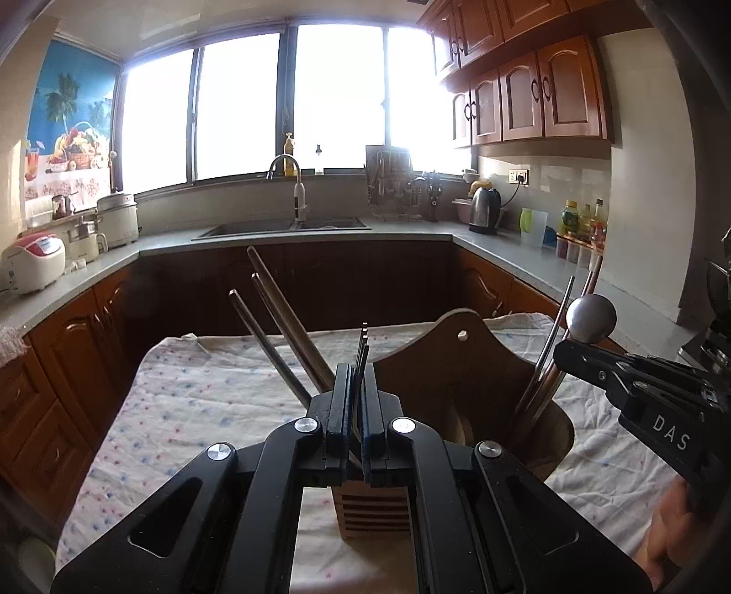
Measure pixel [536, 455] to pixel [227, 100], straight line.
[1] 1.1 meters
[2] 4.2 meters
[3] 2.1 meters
3
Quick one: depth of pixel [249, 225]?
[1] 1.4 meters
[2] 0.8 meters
1
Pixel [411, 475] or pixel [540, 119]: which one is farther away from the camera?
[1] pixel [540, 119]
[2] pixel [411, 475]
1
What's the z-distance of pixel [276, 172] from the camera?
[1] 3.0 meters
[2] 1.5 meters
2
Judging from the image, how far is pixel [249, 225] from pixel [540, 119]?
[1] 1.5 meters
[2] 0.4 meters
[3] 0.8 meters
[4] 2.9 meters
1
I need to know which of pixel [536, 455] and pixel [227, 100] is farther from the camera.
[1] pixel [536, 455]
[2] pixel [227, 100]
2
